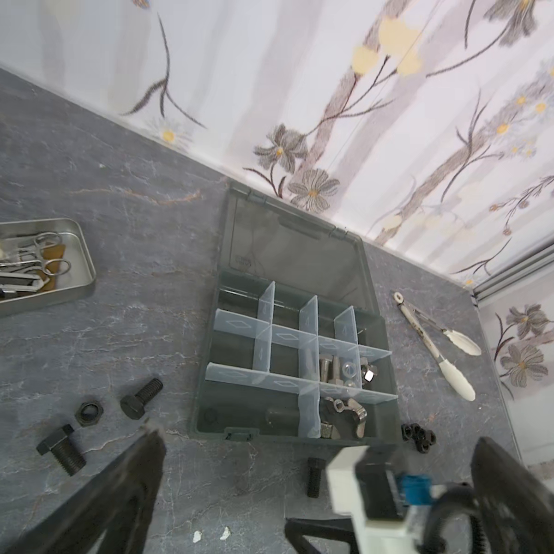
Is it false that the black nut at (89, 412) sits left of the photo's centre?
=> no
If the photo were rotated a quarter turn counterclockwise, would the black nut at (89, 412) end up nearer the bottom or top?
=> bottom
